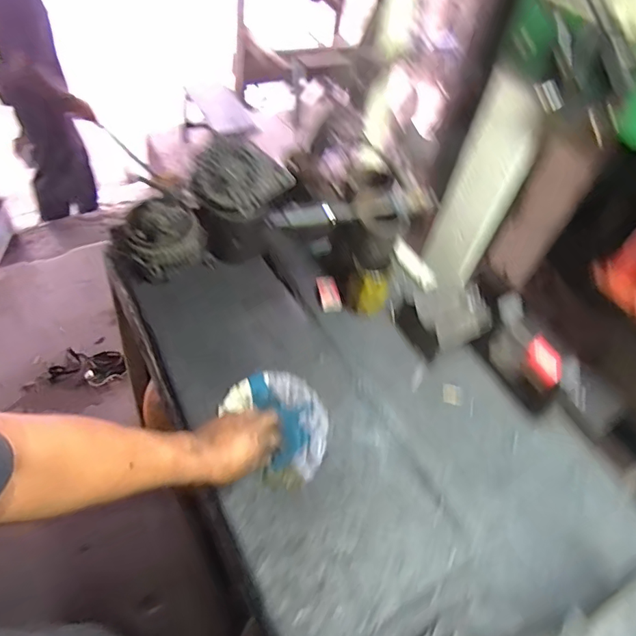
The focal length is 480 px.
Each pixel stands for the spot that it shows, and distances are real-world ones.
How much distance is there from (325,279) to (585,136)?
2.088 ft

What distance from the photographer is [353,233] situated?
967mm

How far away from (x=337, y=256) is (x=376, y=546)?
555 mm

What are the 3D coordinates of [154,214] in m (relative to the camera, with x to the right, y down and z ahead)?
(-0.289, -0.186, 0.848)

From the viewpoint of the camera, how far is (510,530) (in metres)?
0.722

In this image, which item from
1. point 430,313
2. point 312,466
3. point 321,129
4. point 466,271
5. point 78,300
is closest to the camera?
point 312,466

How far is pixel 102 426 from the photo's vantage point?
1.709ft

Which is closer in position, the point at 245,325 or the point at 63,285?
the point at 245,325

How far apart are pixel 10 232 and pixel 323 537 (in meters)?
2.247

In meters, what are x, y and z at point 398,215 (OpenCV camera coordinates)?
(0.134, -0.172, 0.781)

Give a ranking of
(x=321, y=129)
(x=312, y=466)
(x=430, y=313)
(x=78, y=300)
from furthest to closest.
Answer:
(x=78, y=300) > (x=321, y=129) > (x=430, y=313) > (x=312, y=466)

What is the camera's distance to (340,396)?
826mm

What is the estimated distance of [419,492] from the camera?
737mm

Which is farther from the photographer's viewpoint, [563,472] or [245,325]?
[245,325]

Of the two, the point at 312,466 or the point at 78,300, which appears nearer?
the point at 312,466

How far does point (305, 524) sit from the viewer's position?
2.264ft

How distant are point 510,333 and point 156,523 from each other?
1.151 metres

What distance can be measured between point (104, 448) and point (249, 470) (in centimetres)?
22.2

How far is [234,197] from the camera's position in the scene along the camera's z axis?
35.45 inches

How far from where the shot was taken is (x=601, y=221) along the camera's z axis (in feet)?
4.628

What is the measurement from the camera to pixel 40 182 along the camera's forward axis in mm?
2373

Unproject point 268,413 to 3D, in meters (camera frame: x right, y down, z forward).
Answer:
(-0.072, 0.139, 0.713)

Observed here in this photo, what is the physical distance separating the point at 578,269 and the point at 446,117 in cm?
115.2
